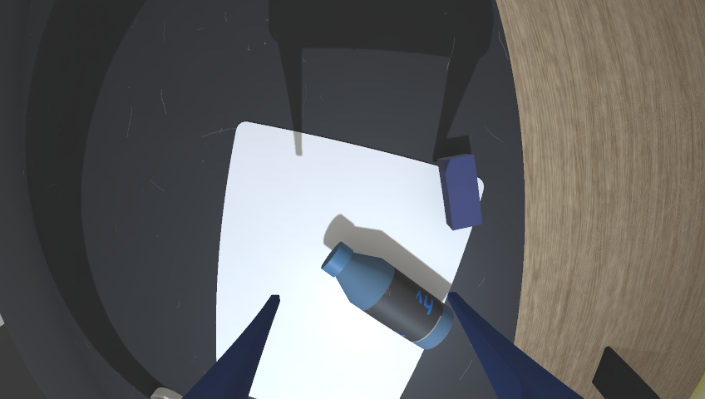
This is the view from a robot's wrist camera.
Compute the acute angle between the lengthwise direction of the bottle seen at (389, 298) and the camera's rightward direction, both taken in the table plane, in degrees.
38°.
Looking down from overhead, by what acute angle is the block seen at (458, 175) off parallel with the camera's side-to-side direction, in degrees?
78°.
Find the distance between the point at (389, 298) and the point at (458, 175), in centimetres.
11.8 cm.
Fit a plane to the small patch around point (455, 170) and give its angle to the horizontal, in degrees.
0°.
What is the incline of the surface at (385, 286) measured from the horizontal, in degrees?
34°.
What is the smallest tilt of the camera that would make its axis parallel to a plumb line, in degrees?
11°.
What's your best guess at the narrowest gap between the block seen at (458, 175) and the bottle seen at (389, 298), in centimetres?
5.8 cm.
